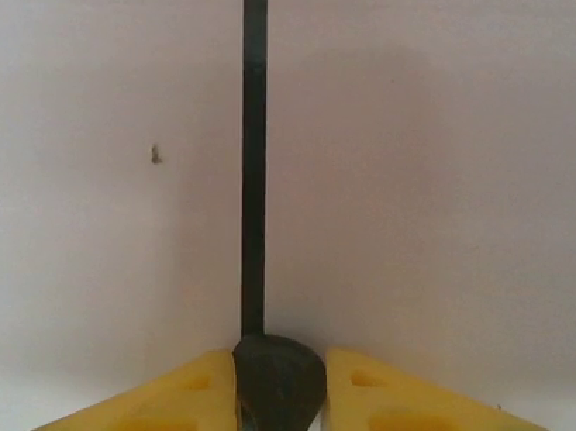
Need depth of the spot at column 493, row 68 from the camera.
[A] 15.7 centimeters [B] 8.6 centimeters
[B]

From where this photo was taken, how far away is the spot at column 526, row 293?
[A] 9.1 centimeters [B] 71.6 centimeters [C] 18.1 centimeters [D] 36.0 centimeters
[A]

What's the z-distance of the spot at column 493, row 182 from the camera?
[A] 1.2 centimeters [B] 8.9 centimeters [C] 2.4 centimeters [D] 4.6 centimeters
[B]

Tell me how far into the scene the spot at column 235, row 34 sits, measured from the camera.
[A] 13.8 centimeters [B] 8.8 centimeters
[B]

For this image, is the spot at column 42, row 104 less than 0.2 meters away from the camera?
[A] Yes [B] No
[A]

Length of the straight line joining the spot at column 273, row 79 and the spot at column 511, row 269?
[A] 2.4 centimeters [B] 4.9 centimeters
[B]

